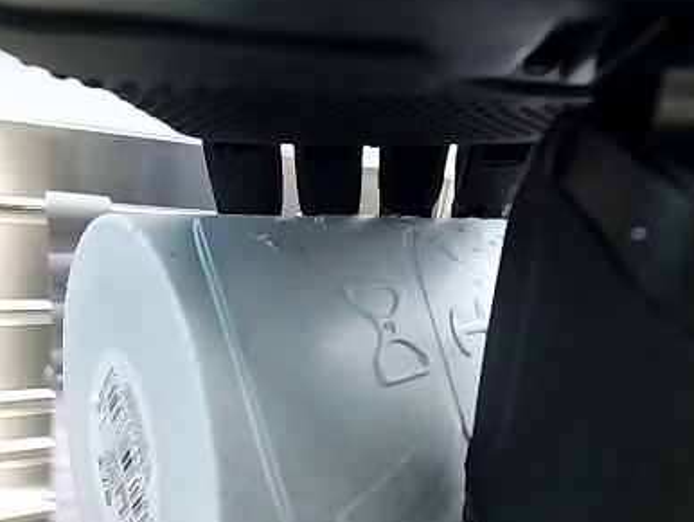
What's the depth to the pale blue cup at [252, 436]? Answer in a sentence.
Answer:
The camera is separated from the pale blue cup at [252, 436] by 65 mm.
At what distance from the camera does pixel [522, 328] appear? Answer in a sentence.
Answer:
The distance between the lens and pixel [522, 328] is 58 mm.
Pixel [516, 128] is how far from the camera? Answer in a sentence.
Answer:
In camera coordinates, pixel [516, 128] has a depth of 71 mm.
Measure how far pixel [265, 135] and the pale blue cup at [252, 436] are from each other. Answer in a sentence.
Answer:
Between pixel [265, 135] and the pale blue cup at [252, 436], the distance is 43 mm.
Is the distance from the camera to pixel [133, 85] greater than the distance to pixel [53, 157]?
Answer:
No
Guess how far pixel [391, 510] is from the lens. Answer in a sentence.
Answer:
The depth at pixel [391, 510] is 72 mm.
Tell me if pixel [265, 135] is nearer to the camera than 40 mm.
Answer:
No
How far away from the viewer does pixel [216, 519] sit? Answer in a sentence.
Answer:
The depth at pixel [216, 519] is 62 mm.
